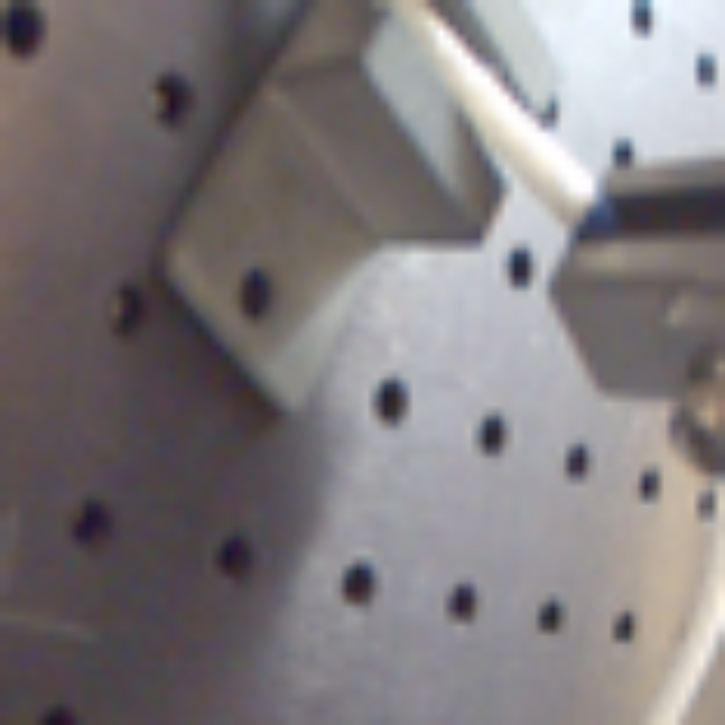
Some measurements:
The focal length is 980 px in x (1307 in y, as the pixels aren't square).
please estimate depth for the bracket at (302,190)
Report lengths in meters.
0.150

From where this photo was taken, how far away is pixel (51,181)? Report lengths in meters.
0.131

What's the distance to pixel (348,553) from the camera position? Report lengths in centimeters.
16.5

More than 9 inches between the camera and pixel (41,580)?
No.

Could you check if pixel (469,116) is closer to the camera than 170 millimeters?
Yes.

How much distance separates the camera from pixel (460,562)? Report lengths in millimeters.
180

